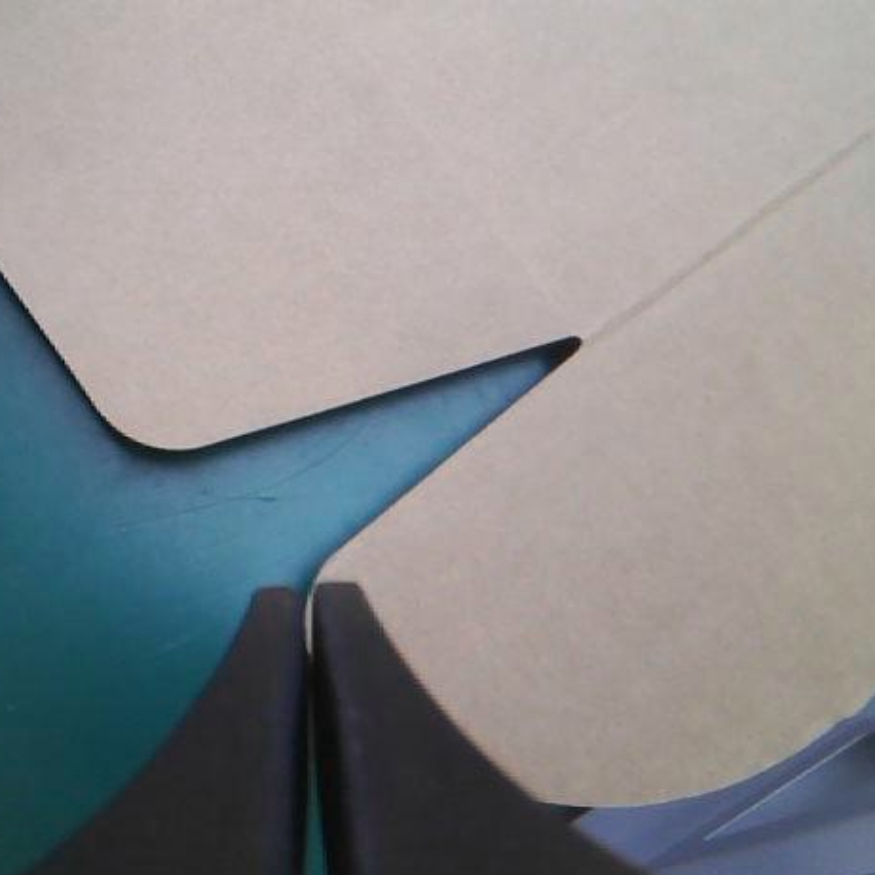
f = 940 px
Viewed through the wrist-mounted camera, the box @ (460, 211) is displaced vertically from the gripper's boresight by 4 centimetres up.
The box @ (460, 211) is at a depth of 22 centimetres.
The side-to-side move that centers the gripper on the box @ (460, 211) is 4 centimetres to the right.
